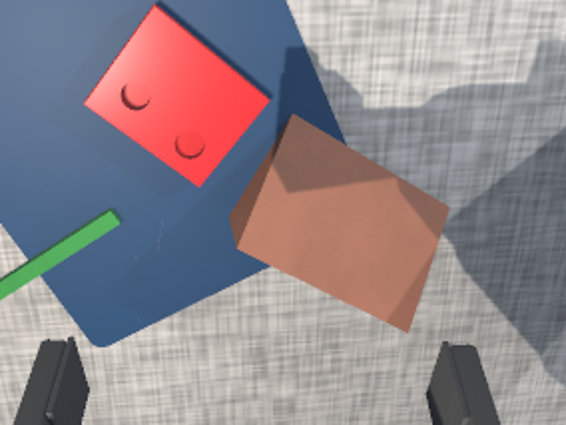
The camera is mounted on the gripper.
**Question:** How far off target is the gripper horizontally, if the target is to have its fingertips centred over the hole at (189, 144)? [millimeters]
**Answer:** 25

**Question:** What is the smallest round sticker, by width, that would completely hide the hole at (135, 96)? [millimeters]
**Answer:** 17

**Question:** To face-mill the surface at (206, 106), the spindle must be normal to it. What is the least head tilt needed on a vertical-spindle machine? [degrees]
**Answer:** 0

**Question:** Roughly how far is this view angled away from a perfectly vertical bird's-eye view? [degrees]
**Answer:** 25

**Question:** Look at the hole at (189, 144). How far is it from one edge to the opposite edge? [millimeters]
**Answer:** 18

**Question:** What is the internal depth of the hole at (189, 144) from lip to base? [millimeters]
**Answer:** 7

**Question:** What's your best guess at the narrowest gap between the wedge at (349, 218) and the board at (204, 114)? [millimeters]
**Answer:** 20

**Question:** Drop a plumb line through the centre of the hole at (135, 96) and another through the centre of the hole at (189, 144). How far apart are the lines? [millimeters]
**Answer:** 43

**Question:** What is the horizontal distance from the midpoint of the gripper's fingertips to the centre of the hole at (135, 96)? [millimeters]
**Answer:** 36

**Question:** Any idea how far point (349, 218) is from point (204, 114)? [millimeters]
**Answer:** 115

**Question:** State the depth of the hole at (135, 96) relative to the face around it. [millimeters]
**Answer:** 10

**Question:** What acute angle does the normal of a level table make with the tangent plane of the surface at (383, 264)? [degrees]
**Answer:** 58

